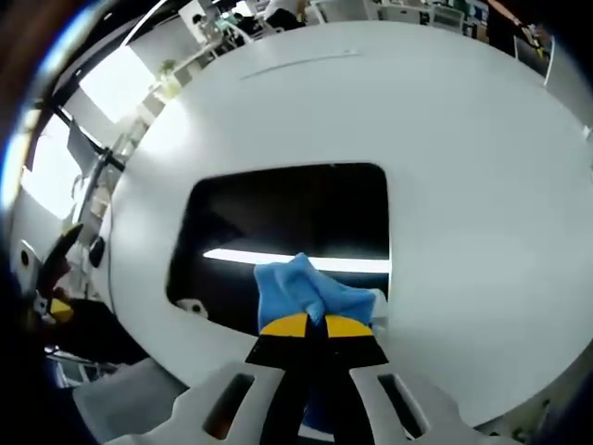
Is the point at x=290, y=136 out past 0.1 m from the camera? Yes
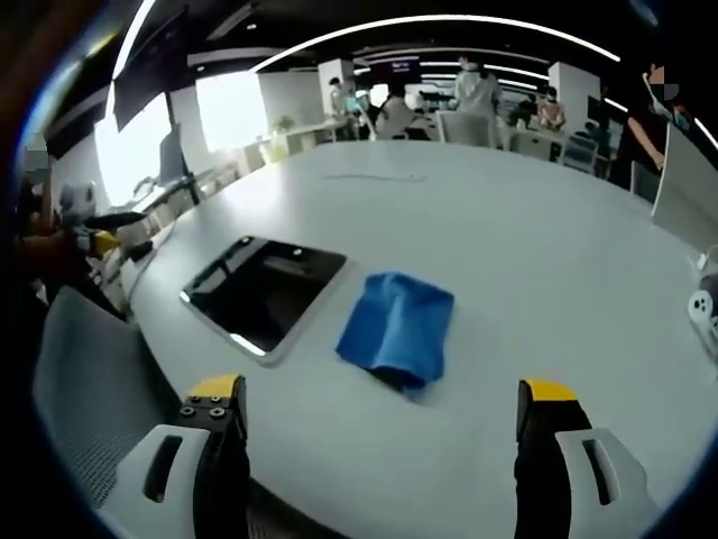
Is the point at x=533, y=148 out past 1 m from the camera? Yes
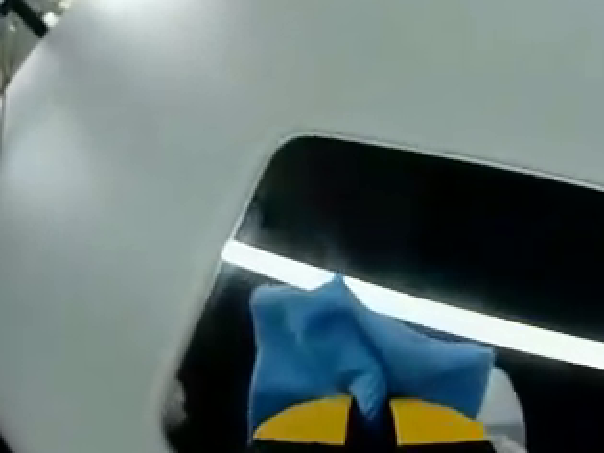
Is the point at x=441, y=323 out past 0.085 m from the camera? Yes
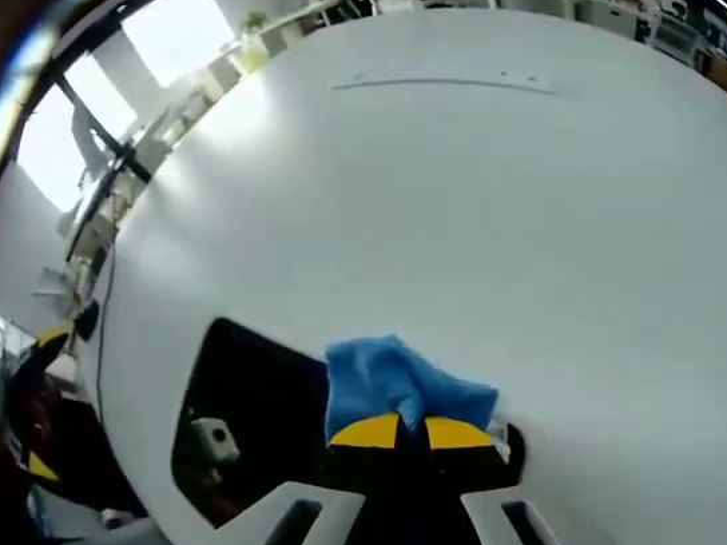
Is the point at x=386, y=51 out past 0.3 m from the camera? Yes
